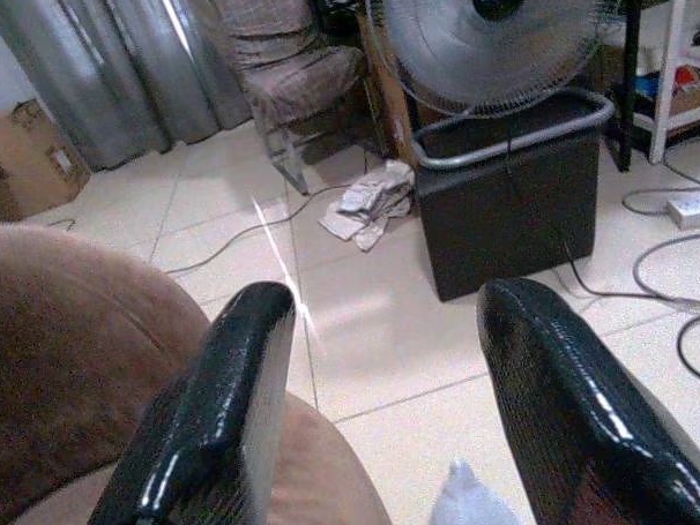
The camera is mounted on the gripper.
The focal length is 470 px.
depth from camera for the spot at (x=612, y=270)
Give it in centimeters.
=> 101.1 centimeters
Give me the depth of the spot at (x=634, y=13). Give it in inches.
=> 41.6 inches
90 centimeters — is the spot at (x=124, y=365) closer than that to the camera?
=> Yes
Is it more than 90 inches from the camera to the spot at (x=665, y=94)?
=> No
